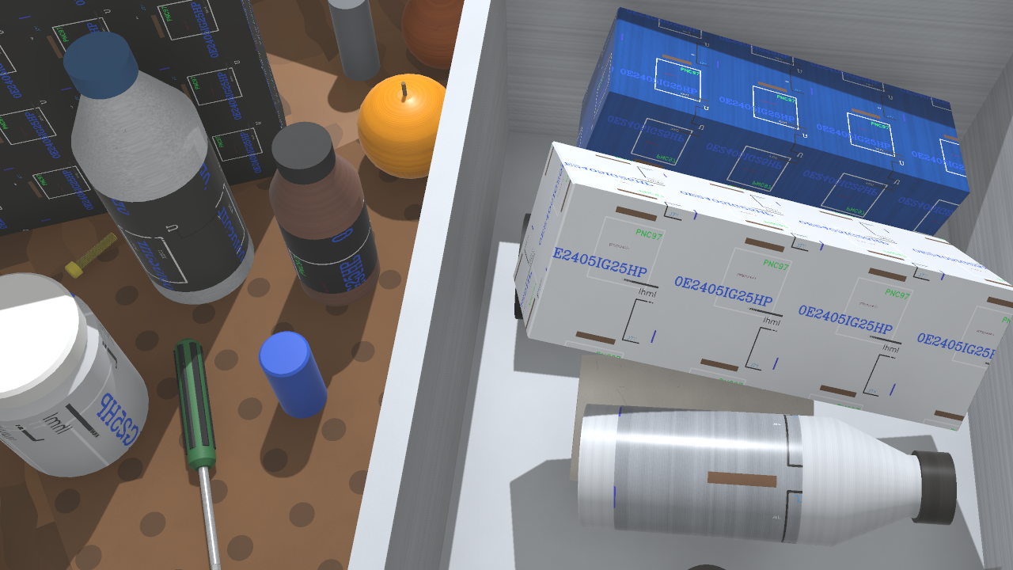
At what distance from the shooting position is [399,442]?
0.379 m

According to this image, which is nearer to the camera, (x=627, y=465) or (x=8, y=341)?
(x=627, y=465)

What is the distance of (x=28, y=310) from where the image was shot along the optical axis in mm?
486

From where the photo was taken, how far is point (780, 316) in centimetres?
42.7

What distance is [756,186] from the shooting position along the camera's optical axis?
53.3cm

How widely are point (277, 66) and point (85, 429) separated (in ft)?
0.972

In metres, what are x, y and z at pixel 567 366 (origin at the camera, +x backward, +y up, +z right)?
(-0.578, -0.046, 0.034)

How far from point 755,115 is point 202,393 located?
0.331 m

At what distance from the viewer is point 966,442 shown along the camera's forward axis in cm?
55.1

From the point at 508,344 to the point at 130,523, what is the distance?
225 mm

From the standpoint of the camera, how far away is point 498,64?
1.837 feet

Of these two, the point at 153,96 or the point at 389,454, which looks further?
the point at 153,96

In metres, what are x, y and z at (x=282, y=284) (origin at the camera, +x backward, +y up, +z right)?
(-0.612, 0.000, -0.134)

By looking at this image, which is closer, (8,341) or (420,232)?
(420,232)

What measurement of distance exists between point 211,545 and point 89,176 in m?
0.196

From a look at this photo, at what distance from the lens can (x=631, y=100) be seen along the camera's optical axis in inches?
19.75

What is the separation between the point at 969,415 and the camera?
55.7 centimetres
